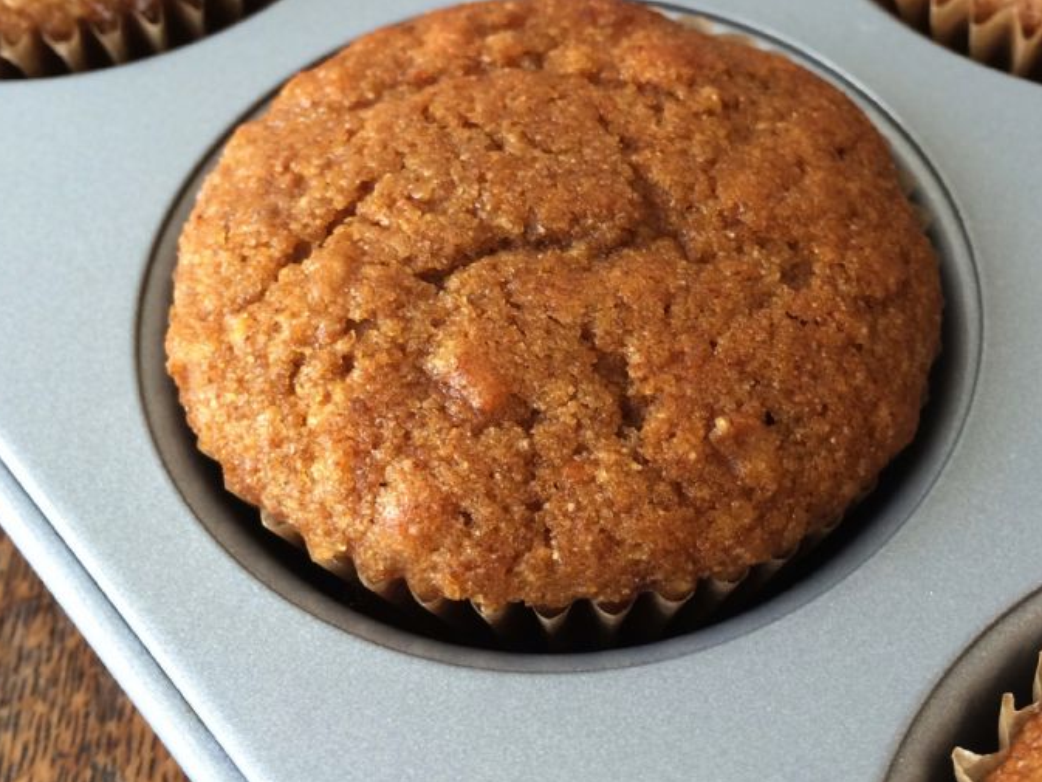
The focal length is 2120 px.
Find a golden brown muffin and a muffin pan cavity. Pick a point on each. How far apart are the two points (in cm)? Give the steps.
Golden brown muffin: at (551, 305), depth ≈ 18.0 cm
Muffin pan cavity: at (582, 621), depth ≈ 17.9 cm
Difference in the image plane ≈ 2.7 cm
Depth difference = 18.0 − 17.9 = 0.1 cm
Straight-line distance = √(difference in the image plane² + depth difference²) = √(2.7² + 0.1²) = 2.7 cm
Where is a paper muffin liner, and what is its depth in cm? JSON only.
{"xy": [593, 612], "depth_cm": 17.7}
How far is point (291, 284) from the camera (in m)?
0.18
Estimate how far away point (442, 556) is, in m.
0.17
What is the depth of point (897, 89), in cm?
20.8
